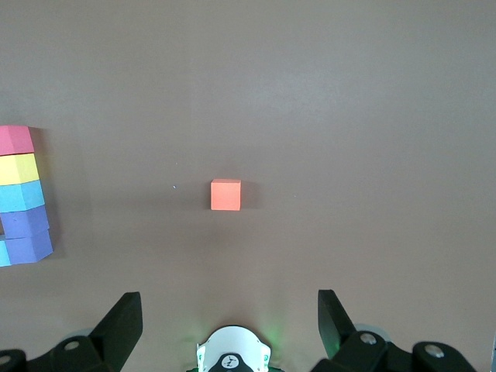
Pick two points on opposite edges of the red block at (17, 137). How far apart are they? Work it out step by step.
True span ≈ 6.1 cm
Opposite edges: (17, 125), (17, 153)
Span in pixels = 153 - 125 = 28 px
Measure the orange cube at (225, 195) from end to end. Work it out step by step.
True span ≈ 6.7 cm
Opposite edges: (225, 179), (225, 210)
Span in pixels = 210 - 179 = 31 px
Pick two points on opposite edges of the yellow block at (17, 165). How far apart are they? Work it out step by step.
True span ≈ 6.0 cm
Opposite edges: (17, 155), (19, 183)
Span in pixels = √((19 - 17)² + (183 - 155)²) = 28 px
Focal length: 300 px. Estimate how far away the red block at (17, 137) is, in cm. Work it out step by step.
Distance = focal length · true span / span in pixels = 300 · 6.1 / 28 = 65.4 cm
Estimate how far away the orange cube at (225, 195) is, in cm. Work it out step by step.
Distance = focal length · true span / span in pixels = 300 · 6.7 / 31 = 64.8 cm
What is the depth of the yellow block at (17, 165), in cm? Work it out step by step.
Distance = focal length · true span / span in pixels = 300 · 6.0 / 28 = 64.3 cm
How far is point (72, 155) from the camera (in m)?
0.689
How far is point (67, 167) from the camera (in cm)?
69.4
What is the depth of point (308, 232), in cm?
71.9
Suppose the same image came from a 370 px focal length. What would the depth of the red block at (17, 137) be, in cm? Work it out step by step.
Distance = focal length · true span / span in pixels = 370 · 6.1 / 28 = 80.6 cm
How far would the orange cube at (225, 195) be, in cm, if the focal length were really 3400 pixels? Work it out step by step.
Distance = focal length · true span / span in pixels = 3400 · 6.7 / 31 = 734.8 cm
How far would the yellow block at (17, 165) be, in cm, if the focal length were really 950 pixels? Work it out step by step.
Distance = focal length · true span / span in pixels = 950 · 6.0 / 28 = 203.6 cm
